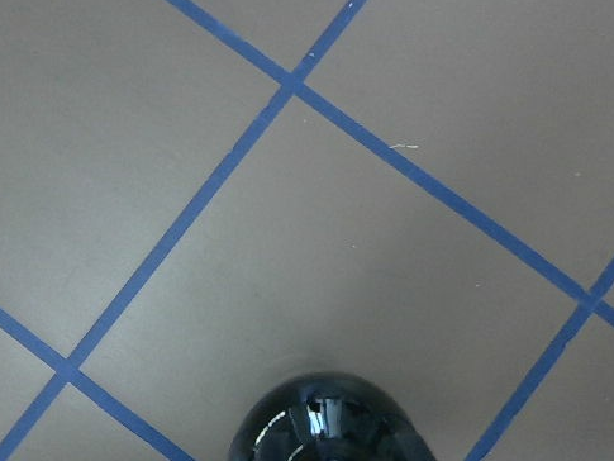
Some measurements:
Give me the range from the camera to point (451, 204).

38.4 cm

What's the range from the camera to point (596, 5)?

39.9 cm

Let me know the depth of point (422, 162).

38.7 cm

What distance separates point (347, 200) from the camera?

38.4 cm

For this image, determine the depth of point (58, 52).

39.6 cm

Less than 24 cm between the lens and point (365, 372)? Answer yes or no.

no

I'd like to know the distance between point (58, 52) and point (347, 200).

21.8 cm

